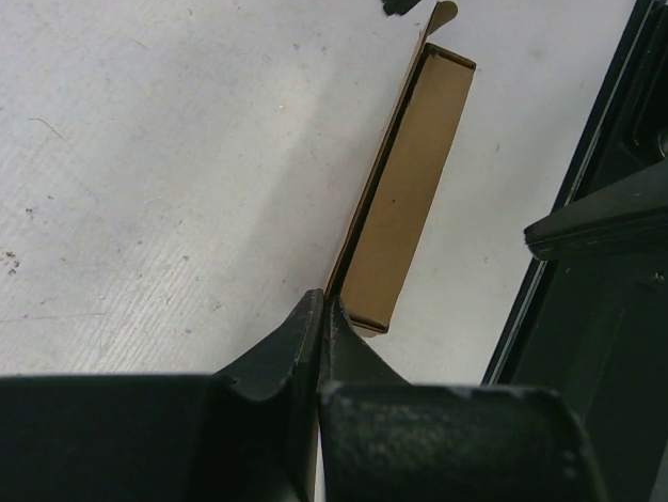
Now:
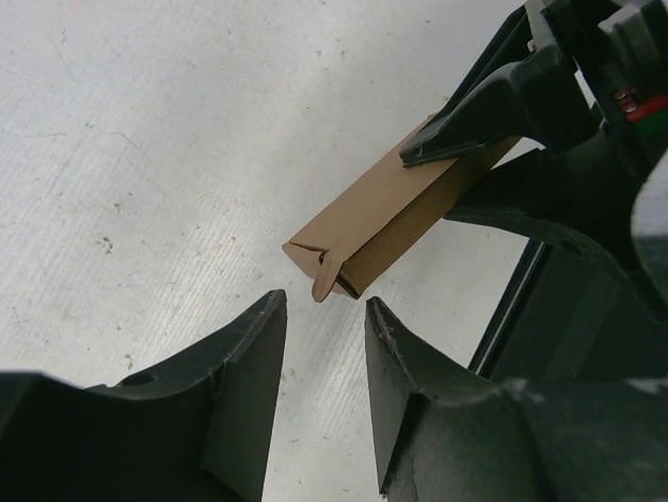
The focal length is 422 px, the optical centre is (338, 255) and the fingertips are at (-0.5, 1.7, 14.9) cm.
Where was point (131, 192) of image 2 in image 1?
[51, 195]
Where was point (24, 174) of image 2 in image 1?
out of view
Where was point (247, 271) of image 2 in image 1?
[201, 300]
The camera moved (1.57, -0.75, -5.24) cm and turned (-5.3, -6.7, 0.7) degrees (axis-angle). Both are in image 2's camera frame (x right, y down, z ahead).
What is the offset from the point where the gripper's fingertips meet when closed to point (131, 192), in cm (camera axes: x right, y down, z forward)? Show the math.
Same point in image 1: (51, 195)
Lens distortion: small
Corrected for the turn = (51, 195) rotated by (5.3, 6.7, -0.7) degrees = (113, 163)
Shift in y = 163 − 192 = -29 px
Pixels from centre = 163 − 255 = -92 px
Depth = (focal length × move down − pixels from centre × move ahead) ÷ shift = (422 × (-0.75) − (-92) × (-5.24)) ÷ (-29) = (-316.5 − 482.08) ÷ (-29) = -798.58 ÷ (-29) = 27.5 cm
Right of the camera = (x − centre x) × depth ÷ focal length = (131 − 338) × 27.5 ÷ 422 = -13.5 cm
Down from the camera = (y − centre y) × depth ÷ focal length = (192 − 255) × 27.5 ÷ 422 = -4.1 cm
Offset = (right, down, depth) − fingertips = (-13.5, -4.1, 27.5) − (-0.5, 1.7, 14.9) = (-13.0, -5.8, 12.6) cm
Between the fingers? no
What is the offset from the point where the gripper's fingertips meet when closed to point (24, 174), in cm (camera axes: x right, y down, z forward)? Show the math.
Same point in image 1: out of view, so can't triangulate
Depth ≈ 26.6 cm
Right of the camera ≈ -20.2 cm
Down from the camera ≈ -5.2 cm
Offset = (right, down, depth) − fingertips = (-20.2, -5.2, 26.6) − (-0.5, 1.7, 14.9) = (-19.7, -6.9, 11.7) cm
Between the fingers? no
